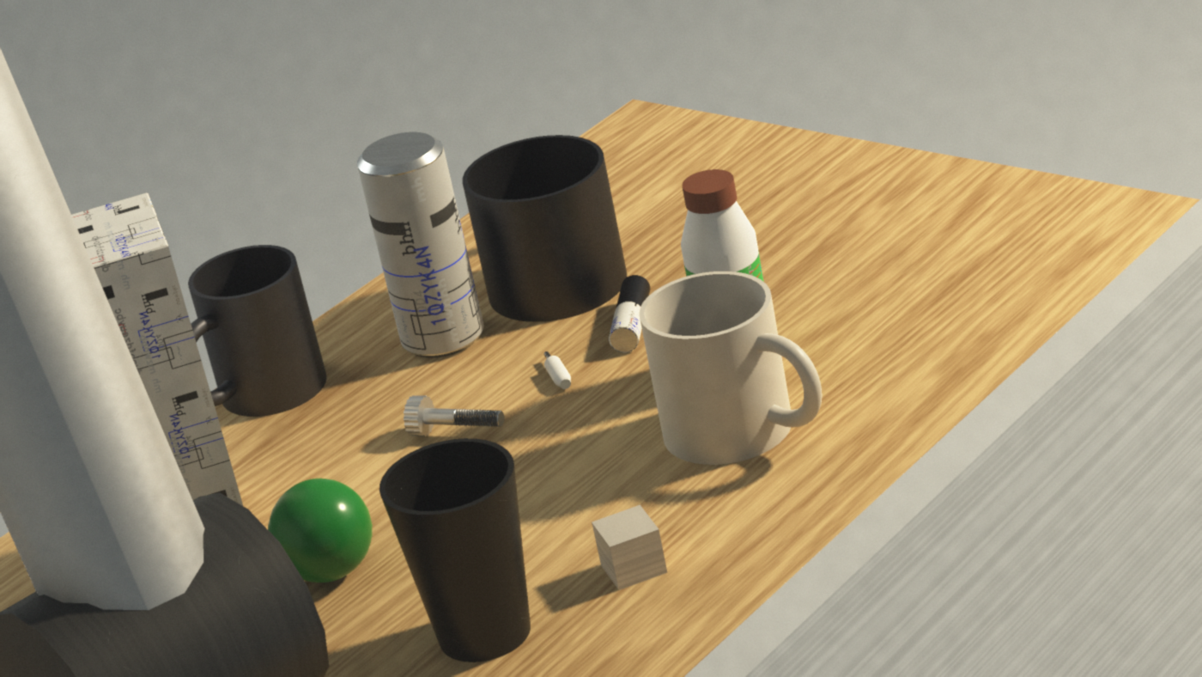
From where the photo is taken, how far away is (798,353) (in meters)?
1.50

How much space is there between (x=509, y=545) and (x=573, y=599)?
76 mm

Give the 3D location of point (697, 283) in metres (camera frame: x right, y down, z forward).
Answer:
(0.055, -0.031, 1.561)

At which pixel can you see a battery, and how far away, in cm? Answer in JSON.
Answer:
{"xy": [628, 314], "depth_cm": 167.0}

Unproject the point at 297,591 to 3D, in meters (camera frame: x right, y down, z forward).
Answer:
(-0.140, 0.116, 1.262)

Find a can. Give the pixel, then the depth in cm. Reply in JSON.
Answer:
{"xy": [421, 244], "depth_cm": 165.9}

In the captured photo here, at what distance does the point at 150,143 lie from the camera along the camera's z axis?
12.895 feet

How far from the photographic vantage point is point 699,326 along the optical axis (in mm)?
1574

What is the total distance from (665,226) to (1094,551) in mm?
696

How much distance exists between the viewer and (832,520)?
4.821 feet

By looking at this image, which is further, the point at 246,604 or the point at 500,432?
the point at 500,432

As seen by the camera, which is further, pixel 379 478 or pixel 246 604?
pixel 379 478

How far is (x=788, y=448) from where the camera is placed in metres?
1.54

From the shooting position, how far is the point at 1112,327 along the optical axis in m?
1.12

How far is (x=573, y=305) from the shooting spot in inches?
67.46

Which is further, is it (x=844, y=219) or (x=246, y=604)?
(x=844, y=219)

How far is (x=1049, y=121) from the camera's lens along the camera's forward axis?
11.426 feet

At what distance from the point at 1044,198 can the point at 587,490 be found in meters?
0.39

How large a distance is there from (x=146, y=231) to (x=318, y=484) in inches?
6.46
